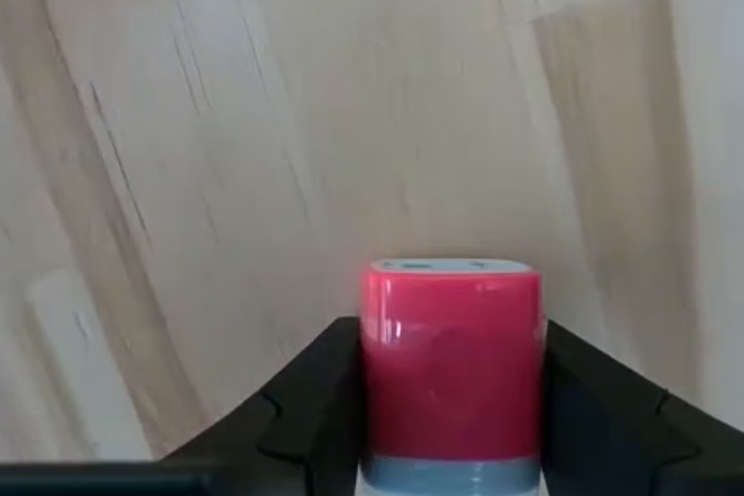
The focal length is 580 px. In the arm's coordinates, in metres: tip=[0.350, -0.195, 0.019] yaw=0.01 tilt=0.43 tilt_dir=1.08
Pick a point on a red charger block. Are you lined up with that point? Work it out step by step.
Red charger block: at (450, 367)
Going straight down, the gripper lands at: (441, 355)
Error right in the picture ~ -0.007 m
Error up in the picture ~ 0.002 m
Picture right, in the arm's axes = (cos(yaw), sin(yaw)) = (cos(0.01), sin(0.01)) = (1.000, 0.010)
Picture up, in the arm's axes = (-sin(yaw), cos(yaw)) = (-0.010, 1.000)
Move = error right * picture right + error up * picture up = -0.007 * (1.000, 0.010) + 0.002 * (-0.010, 1.000) = (-0.007, 0.002) m
New position = tip + move = (0.350, -0.195) + (-0.007, 0.002) = (0.343, -0.193) m
Length of the move = sqrt((-0.007)**2 + 0.002**2) = 0.007 m
Lined up (within 0.02 m)? 0.007 < 0.02, so yes
